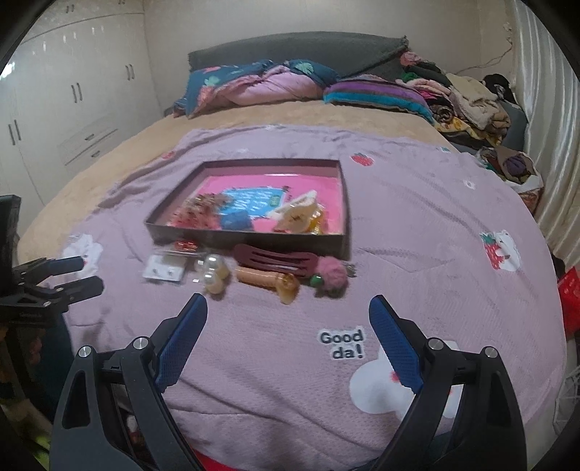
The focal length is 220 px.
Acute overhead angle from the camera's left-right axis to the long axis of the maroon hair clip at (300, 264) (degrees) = 12
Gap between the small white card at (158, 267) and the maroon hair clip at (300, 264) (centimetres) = 7.5
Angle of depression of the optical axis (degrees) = 44
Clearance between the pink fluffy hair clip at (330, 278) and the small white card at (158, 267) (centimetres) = 16.8
